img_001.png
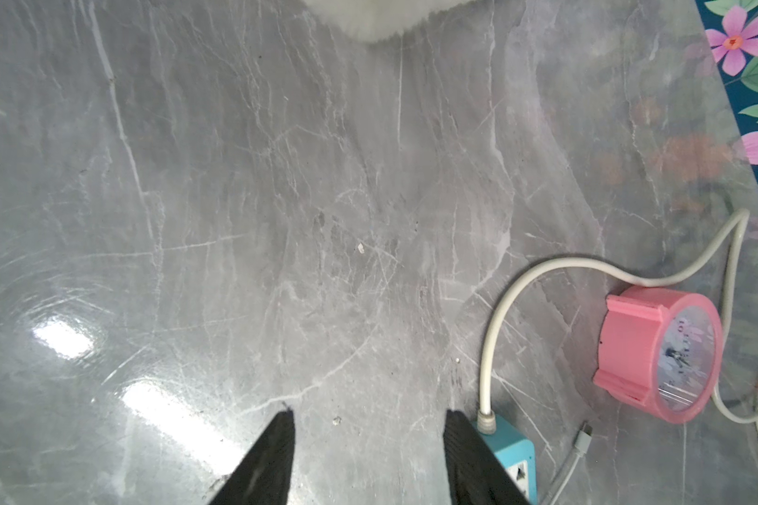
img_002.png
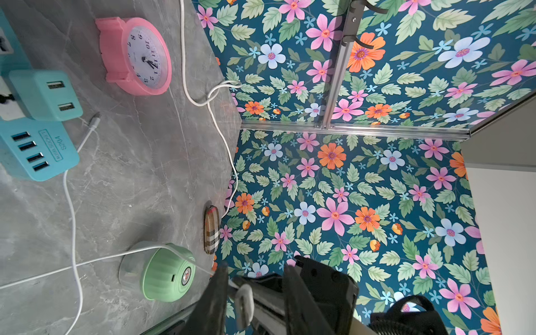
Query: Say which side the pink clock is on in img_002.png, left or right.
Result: Left
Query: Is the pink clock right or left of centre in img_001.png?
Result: Right
